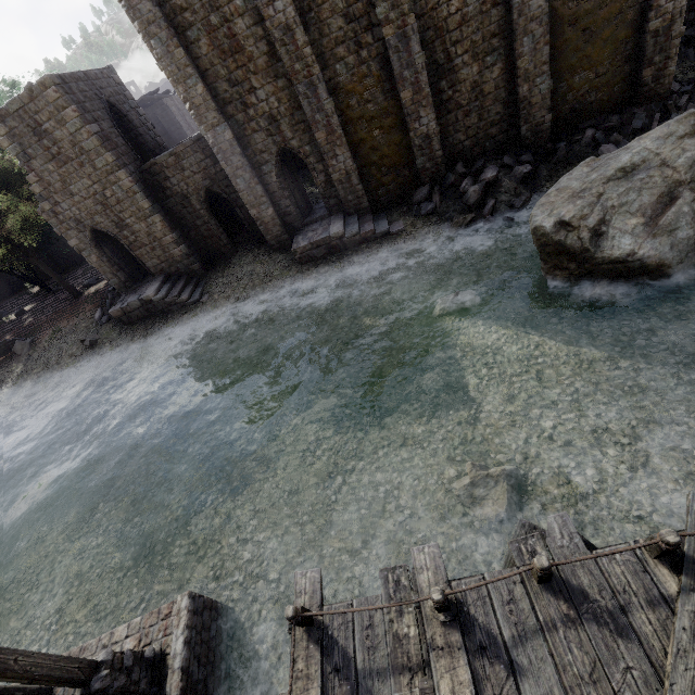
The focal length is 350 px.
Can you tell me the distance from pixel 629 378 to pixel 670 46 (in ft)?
51.2

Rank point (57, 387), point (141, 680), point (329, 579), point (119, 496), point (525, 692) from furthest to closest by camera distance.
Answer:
point (57, 387)
point (119, 496)
point (329, 579)
point (141, 680)
point (525, 692)

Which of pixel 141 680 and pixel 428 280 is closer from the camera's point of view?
pixel 141 680

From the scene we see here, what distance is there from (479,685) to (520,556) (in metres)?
1.72

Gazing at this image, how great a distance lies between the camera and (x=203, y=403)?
600 inches

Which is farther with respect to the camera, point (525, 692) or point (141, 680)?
point (141, 680)

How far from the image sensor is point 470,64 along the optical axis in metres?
15.3

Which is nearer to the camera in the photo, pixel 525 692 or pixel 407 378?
pixel 525 692

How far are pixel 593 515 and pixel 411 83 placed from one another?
57.4 feet

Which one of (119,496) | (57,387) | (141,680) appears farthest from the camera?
(57,387)

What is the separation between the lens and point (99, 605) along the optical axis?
33.4 ft

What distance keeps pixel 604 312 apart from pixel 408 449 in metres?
7.69

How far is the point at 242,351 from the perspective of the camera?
16.8 meters

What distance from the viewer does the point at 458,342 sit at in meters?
12.5

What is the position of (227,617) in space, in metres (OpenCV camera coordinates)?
(-2.90, 6.52, 8.39)

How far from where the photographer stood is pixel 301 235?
64.4ft

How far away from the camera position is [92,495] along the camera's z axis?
44.9 ft

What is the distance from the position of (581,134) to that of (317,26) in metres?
13.0

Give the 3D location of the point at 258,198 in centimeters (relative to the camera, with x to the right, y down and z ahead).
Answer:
(-480, -810, 1886)

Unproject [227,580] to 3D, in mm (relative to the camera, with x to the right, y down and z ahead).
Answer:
(-3197, 6206, 9258)

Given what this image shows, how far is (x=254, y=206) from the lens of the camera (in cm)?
1916

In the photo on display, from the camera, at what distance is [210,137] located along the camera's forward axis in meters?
16.9

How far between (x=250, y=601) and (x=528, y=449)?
8028mm
